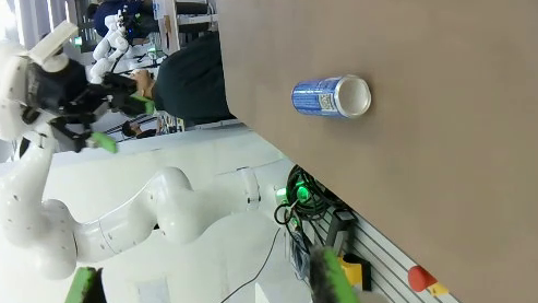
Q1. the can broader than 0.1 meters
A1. nope

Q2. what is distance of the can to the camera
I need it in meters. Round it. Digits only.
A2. 0.46

